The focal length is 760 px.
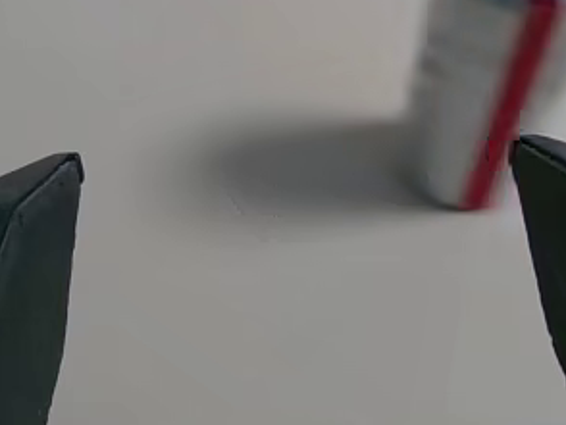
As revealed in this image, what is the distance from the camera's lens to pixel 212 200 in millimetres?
305

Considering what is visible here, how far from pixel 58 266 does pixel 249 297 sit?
6.79 inches

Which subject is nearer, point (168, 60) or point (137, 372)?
point (137, 372)

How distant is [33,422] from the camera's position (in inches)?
3.76

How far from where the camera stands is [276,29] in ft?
1.229

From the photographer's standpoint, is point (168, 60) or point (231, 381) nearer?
point (231, 381)

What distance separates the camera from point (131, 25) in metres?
0.370

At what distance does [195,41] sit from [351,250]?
0.139m

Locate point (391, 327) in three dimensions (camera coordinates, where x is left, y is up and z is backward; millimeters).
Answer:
(-38, -40, -276)

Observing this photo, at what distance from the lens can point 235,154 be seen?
0.321 metres

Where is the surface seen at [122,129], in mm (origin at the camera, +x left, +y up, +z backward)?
(70, 36, -325)

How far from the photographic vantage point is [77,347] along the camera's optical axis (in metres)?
0.262

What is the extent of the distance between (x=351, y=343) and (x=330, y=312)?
0.014m

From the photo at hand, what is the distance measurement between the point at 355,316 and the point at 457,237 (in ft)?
0.183

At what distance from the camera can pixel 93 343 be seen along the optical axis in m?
0.263

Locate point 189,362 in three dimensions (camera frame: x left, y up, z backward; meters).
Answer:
(0.032, -0.051, -0.262)

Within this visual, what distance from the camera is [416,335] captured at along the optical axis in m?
0.275

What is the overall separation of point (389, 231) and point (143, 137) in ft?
0.365

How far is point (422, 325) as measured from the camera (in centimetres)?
27.7
